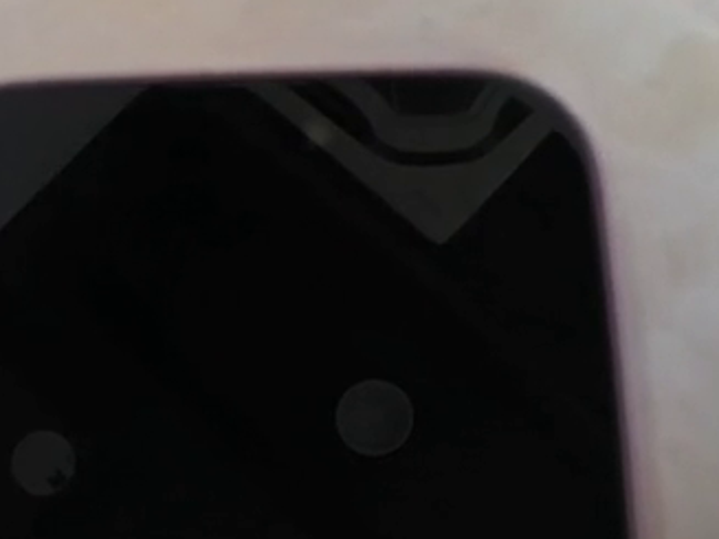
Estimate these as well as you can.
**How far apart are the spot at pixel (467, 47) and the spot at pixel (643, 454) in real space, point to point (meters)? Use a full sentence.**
The actual distance between the spot at pixel (467, 47) and the spot at pixel (643, 454) is close to 0.050m.

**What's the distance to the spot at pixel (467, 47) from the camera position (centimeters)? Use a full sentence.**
From where the picture was taken, the spot at pixel (467, 47) is about 12.8cm away.

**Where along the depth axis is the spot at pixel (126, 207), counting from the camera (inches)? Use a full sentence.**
The depth of the spot at pixel (126, 207) is 4.3in.

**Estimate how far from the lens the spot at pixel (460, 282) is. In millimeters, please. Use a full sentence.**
Seen from the camera, the spot at pixel (460, 282) lies at a depth of 109mm.

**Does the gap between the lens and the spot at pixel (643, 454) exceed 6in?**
no

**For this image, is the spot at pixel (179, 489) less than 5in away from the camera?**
yes

